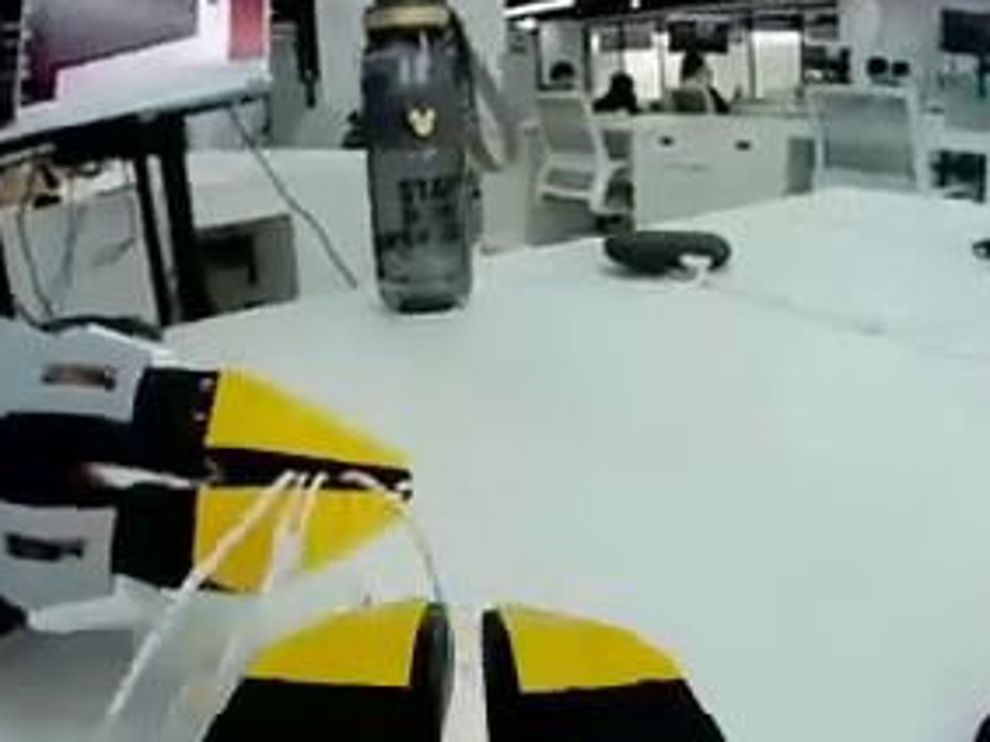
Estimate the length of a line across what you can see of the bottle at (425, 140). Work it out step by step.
Actual size ≈ 7.2 cm
Opposite edges: (365, 140), (467, 140)
Size in the image = 467 − 365 = 102 px
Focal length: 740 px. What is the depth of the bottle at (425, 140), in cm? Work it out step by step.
Depth = focal length × actual size / size in the image = 740 × 7.2 / 102 = 52.2 cm
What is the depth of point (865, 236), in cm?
71.4
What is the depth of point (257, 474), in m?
0.160
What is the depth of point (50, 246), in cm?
165.7
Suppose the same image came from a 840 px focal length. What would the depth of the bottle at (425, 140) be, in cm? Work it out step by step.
Depth = focal length × actual size / size in the image = 840 × 7.2 / 102 = 59.3 cm
